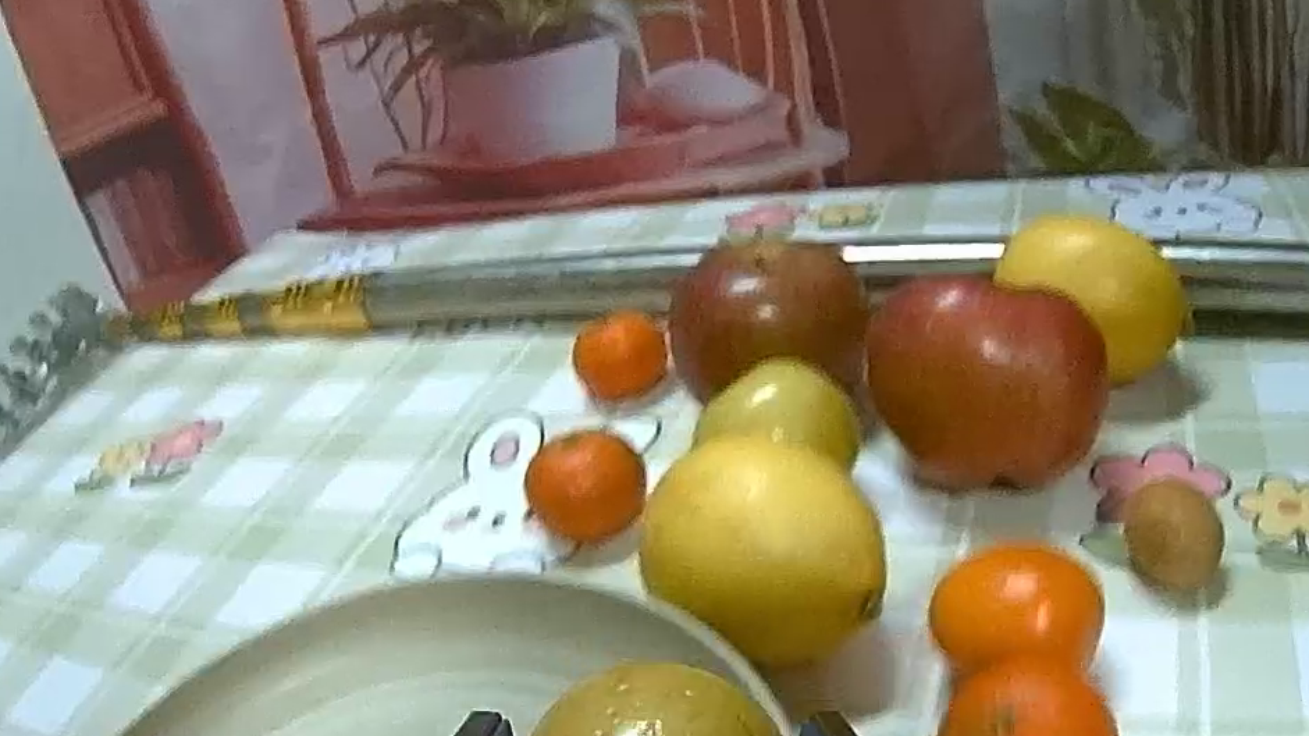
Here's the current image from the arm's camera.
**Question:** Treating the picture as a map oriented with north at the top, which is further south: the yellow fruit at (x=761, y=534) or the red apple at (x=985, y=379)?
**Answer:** The yellow fruit.

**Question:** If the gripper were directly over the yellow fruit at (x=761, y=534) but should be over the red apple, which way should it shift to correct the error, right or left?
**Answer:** Right.

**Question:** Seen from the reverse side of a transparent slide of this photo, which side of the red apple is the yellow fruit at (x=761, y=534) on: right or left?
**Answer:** Right.

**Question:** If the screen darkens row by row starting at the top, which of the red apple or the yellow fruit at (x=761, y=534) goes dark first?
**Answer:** The red apple.

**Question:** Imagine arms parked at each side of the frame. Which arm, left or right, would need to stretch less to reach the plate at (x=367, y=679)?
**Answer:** Left.

